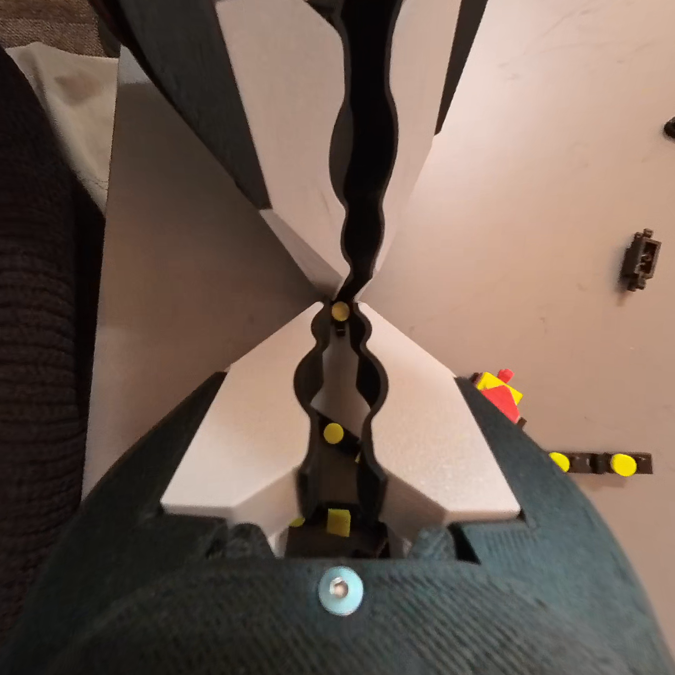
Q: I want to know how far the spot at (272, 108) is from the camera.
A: 8 centimetres
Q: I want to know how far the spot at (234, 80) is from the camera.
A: 7 centimetres
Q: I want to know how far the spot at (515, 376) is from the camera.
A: 16 centimetres
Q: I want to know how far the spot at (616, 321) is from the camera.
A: 16 centimetres
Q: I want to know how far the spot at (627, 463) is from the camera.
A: 14 centimetres
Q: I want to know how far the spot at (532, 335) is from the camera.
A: 16 centimetres
